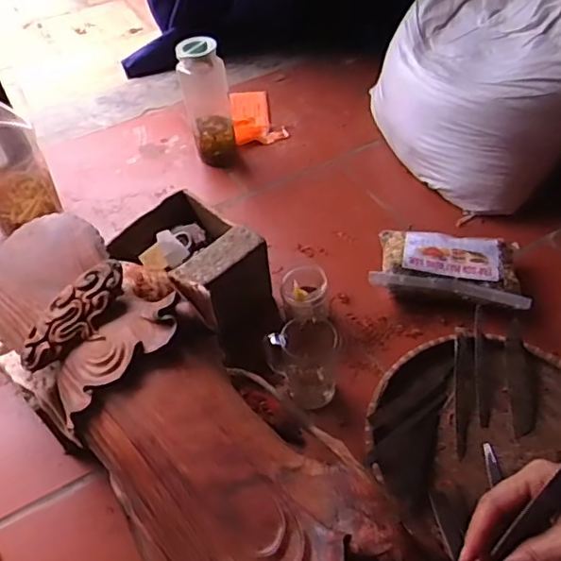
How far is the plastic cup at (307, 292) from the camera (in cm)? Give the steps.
Opposite edges: (305, 265), (305, 320)
True span ~ 8.6 cm
Span in pixels = 320 - 265 = 55 px
Focal length ~ 570 px
Distance = focal length * true span / span in pixels = 570 * 8.6 / 55 = 89.1 cm
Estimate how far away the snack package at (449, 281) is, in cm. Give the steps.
Opposite edges: (368, 278), (532, 299)
True span ~ 26.7 cm
Span in pixels = sqrt((532 - 368)**2 + (299 - 278)**2) = 165 px
Distance = focal length * true span / span in pixels = 570 * 26.7 / 165 = 92.2 cm
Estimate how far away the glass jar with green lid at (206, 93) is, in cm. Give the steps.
Opposite edges: (191, 37), (223, 168)
True span ~ 26.7 cm
Span in pixels = sqrt((223 - 191)**2 + (168 - 37)**2) = 135 px
Distance = focal length * true span / span in pixels = 570 * 26.7 / 135 = 112.7 cm
